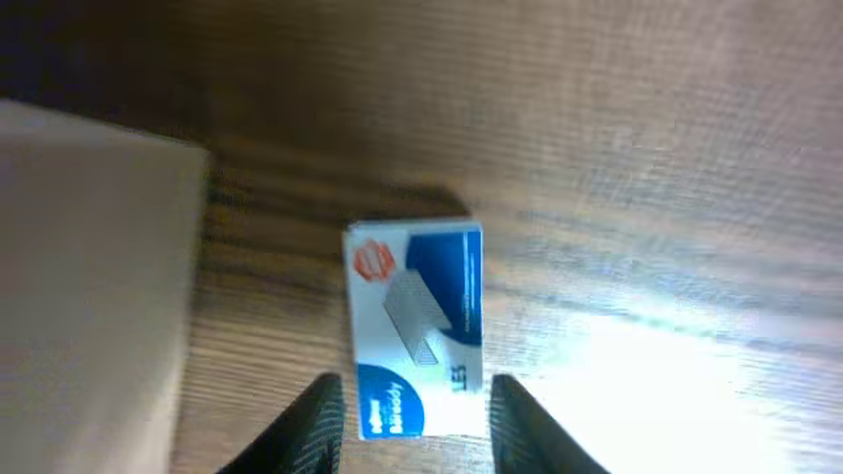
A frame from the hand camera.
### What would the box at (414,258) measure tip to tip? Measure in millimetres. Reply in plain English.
I'd guess 51 millimetres.

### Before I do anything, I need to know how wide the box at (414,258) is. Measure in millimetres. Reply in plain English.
Roughly 29 millimetres.

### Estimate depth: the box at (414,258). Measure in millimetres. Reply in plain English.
About 95 millimetres from the camera.

